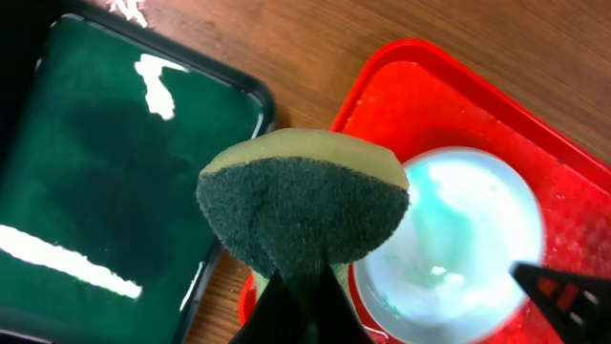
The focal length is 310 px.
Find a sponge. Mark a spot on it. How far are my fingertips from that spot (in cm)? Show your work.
Where the fingertips would meet: at (303, 282), depth ≈ 9.5 cm
Sponge: at (302, 190), depth ≈ 8.2 cm
Ahead = object depth − fingertip depth = 8.2 − 9.5 = -1.3 cm
Right of the fingertips ≈ 0.0 cm
Down from the fingertips ≈ -2.9 cm
Distance = √(ahead² + right² + down²) = √((-1.3)² + 0.0² + (-2.9)²) = 3.2 cm
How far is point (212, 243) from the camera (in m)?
0.265
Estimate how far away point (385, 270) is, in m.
0.291
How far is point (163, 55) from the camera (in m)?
0.241
